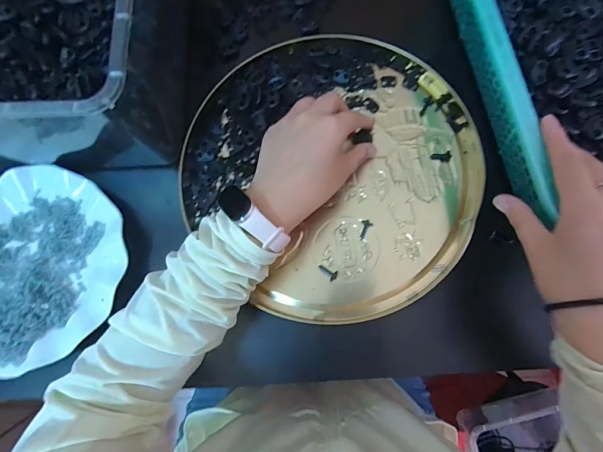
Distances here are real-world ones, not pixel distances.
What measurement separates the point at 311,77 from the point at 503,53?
187mm

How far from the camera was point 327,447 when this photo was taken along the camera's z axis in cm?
24.1

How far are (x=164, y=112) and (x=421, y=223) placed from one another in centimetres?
28.0

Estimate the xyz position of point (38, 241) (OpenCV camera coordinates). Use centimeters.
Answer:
(-26.0, 1.5, 36.9)

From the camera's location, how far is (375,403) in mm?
347

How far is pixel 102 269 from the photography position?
1.155ft

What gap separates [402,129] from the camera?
358 millimetres

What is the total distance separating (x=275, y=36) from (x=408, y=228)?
266mm

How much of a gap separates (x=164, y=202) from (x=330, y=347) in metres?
0.242

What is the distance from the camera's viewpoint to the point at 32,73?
0.335 meters

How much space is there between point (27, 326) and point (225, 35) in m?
0.352

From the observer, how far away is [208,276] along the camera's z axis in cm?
26.0

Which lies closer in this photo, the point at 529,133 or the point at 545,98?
the point at 529,133

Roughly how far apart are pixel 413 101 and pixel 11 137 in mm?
411

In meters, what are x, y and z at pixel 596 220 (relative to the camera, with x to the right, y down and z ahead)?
(0.180, -0.004, 0.196)

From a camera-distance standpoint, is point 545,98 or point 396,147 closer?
point 545,98

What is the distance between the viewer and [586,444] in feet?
0.749

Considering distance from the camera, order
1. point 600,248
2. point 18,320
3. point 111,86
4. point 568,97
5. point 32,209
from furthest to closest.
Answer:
point 32,209 → point 18,320 → point 568,97 → point 111,86 → point 600,248

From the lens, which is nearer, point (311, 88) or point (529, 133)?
point (529, 133)

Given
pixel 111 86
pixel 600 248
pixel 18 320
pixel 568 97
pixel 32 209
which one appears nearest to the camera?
pixel 600 248

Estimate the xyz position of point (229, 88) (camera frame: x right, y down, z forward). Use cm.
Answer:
(-7.6, -14.8, 37.9)

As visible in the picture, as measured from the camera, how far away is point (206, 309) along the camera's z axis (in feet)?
0.853

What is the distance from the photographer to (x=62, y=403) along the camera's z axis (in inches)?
9.77
